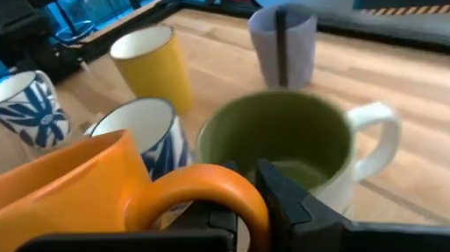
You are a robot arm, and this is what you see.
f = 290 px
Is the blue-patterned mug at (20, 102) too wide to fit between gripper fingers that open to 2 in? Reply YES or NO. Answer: YES
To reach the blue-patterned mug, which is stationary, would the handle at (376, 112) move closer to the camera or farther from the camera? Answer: farther
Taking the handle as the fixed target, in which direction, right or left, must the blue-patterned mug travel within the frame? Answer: right
